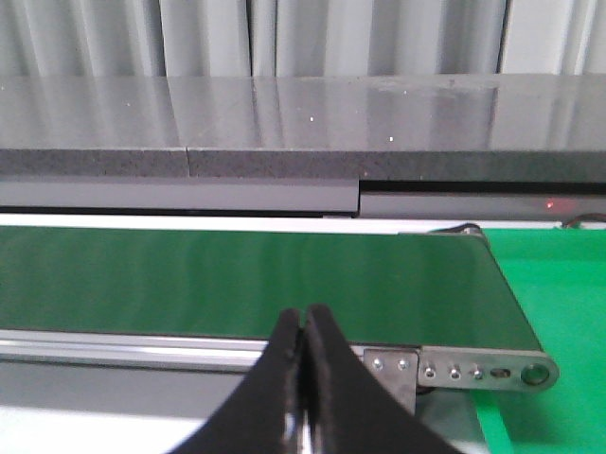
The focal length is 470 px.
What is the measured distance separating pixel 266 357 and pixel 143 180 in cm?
57.8

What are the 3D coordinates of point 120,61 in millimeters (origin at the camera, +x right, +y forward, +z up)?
(-472, 1238, 406)

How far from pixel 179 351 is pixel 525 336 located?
0.724 feet

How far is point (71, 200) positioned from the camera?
25.53 inches

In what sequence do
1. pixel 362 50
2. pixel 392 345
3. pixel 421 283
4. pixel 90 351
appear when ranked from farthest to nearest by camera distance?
pixel 362 50 → pixel 421 283 → pixel 90 351 → pixel 392 345

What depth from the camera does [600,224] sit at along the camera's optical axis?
58.5 cm

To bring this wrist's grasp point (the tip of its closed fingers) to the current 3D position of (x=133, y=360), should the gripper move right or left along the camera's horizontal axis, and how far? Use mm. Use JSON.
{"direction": "left", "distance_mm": 114}

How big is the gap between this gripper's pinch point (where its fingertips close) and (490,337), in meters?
0.217

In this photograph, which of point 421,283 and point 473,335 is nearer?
point 473,335

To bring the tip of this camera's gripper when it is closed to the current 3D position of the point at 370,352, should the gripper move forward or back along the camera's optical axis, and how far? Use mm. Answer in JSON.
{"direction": "forward", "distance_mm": 175}

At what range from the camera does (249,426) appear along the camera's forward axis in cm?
6.7

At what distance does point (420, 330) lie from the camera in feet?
0.990

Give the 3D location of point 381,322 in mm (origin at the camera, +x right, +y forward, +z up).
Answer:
(54, 311, -71)

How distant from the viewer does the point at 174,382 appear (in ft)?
1.188

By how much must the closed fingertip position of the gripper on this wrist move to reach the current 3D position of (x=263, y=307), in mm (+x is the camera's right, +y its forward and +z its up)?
(-29, 212, -33)

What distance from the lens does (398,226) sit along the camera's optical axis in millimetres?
601

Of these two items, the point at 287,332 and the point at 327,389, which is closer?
the point at 327,389

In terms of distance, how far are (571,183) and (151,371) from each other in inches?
20.42

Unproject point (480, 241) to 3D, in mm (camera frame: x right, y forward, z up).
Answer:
(157, 407, -22)

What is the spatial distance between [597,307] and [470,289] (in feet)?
0.570

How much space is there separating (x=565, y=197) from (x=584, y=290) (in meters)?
0.180

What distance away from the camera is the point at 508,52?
1091 millimetres

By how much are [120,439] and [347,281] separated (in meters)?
0.191

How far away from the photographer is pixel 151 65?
47.81 inches

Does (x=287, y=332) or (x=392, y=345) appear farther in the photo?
(x=392, y=345)

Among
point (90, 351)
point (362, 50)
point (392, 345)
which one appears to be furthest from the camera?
point (362, 50)

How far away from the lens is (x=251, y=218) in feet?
2.110
